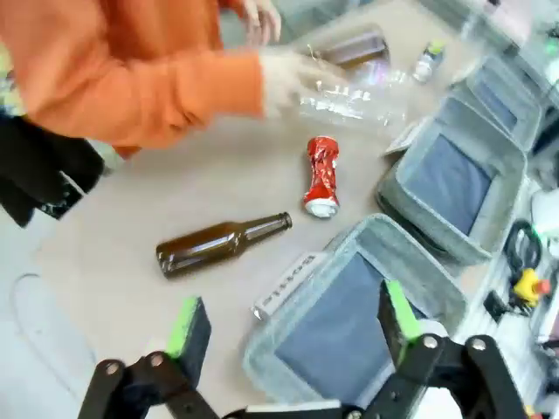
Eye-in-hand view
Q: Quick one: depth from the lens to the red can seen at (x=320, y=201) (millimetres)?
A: 463 millimetres
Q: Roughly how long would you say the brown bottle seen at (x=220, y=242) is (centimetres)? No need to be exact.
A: 19 centimetres
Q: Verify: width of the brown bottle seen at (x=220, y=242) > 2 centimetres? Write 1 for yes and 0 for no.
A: 1
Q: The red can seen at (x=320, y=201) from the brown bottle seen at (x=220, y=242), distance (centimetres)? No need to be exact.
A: 16 centimetres
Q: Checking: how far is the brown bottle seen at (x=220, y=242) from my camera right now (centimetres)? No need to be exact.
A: 42 centimetres
